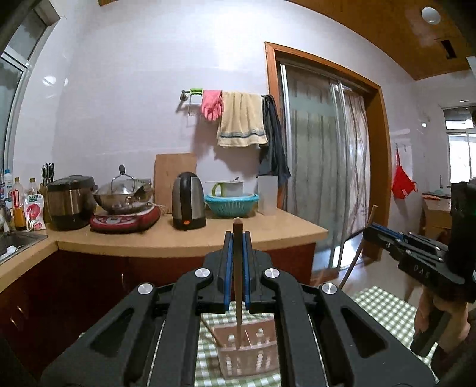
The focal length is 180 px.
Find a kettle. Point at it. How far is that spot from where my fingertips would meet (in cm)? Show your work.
Where the fingertips would meet: at (237, 240), depth ≈ 13.1 cm
Kettle: at (187, 191), depth ≈ 68.8 cm
Ahead = object depth - fingertip depth = 68.8 - 13.1 = 55.7 cm
Right of the fingertips ≈ -19.2 cm
Down from the fingertips ≈ -3.8 cm
Total distance = √(ahead² + right² + down²) = √(55.7² + (-19.2)² + (-3.8)²) = 59.0 cm
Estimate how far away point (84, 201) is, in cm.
64.4
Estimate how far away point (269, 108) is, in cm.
107.0
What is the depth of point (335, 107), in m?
1.43
